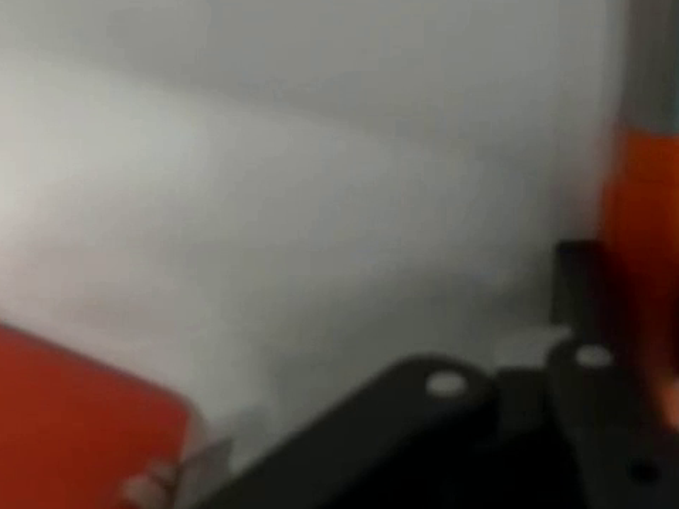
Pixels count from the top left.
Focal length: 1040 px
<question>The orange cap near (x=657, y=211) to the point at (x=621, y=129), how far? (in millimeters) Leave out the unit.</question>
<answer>14</answer>
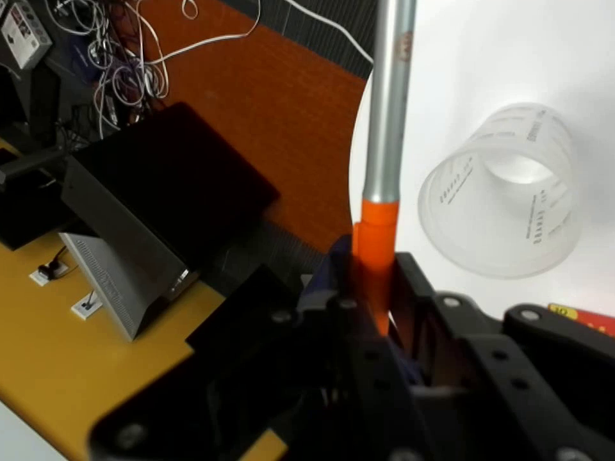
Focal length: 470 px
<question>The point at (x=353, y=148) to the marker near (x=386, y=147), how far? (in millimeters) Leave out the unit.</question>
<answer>300</answer>
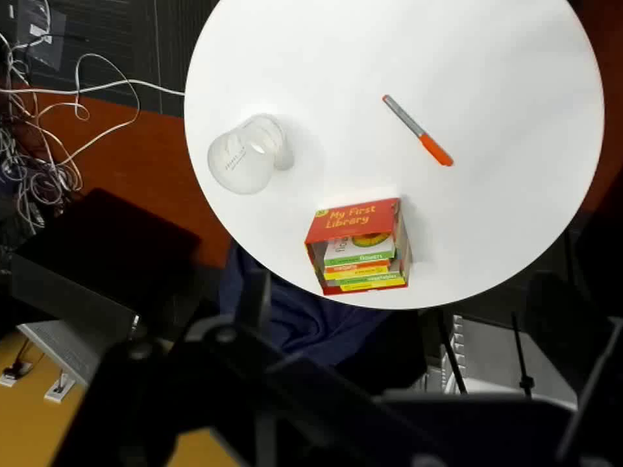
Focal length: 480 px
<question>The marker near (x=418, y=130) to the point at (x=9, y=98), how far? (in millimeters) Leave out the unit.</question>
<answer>1673</answer>
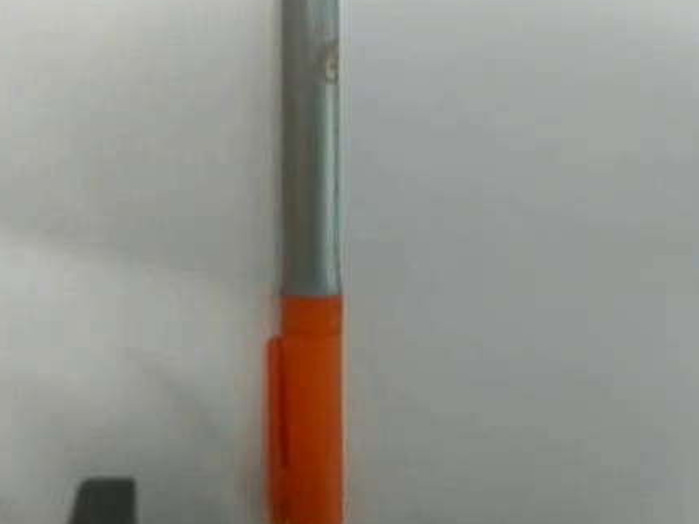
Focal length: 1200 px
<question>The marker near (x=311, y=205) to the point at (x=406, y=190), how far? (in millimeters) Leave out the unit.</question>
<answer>21</answer>
